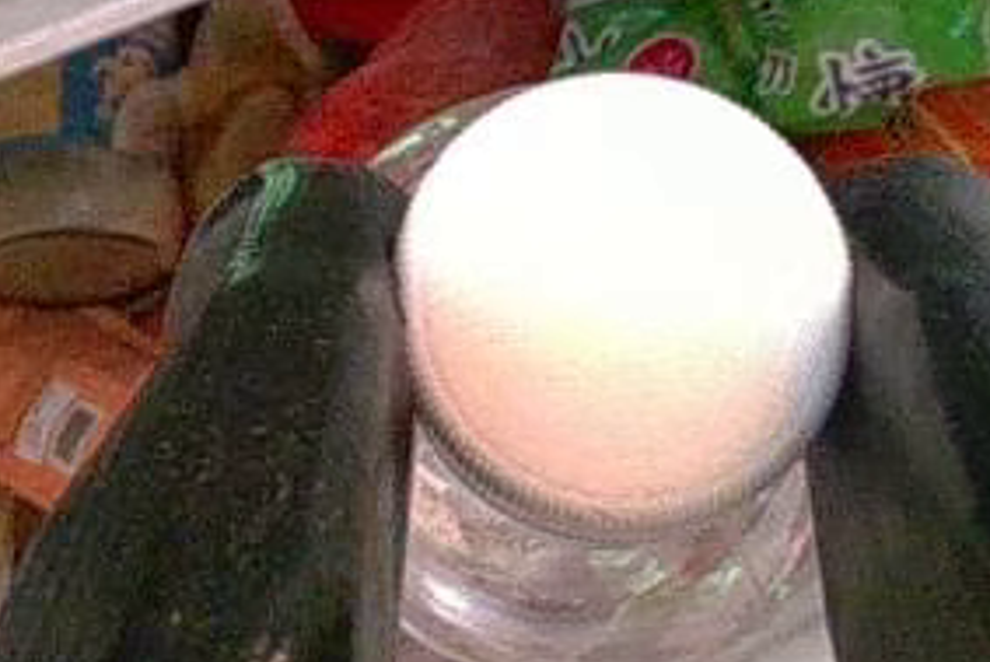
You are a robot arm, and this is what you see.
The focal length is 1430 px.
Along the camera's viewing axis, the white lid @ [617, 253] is 8.6 centimeters out.
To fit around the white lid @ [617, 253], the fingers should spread 2.7 centimeters.
